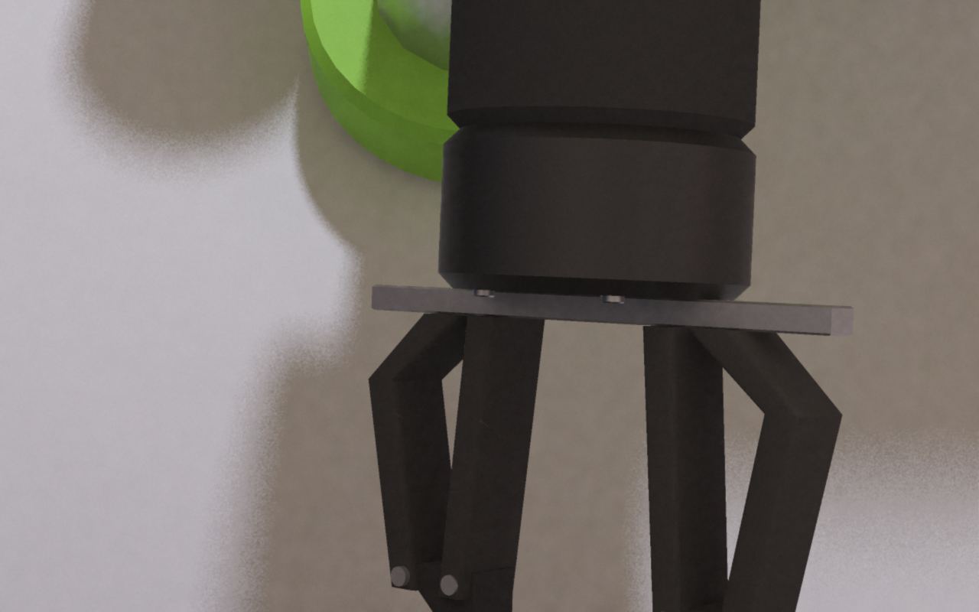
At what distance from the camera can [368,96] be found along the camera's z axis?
662mm

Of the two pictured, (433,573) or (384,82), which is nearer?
(433,573)

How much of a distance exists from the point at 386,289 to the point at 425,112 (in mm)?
229

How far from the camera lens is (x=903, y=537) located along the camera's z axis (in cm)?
62.3

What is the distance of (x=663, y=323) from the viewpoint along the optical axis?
15.36 inches

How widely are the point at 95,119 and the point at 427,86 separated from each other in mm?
132

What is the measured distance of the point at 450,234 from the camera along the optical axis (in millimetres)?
394

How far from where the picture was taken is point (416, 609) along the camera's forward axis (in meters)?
0.616

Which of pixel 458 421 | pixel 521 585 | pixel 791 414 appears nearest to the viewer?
pixel 791 414

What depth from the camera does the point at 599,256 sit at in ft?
1.224

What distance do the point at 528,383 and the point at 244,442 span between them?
0.239 m

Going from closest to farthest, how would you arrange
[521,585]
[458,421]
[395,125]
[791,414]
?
[791,414], [458,421], [521,585], [395,125]

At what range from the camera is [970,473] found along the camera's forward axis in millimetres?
633

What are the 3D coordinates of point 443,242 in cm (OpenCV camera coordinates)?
(-1.0, -1.3, 39.8)

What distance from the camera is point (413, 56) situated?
669 millimetres

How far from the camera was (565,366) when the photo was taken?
0.653 m

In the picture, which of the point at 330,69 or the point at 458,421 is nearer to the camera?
the point at 458,421

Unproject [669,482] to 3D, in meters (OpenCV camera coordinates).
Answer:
(0.037, 0.036, 0.382)

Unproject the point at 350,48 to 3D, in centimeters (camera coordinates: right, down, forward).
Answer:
(-5.0, -9.3, 67.1)

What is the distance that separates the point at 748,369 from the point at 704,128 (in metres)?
0.051

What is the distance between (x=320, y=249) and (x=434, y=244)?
41 mm

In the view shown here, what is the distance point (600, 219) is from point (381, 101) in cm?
29.9
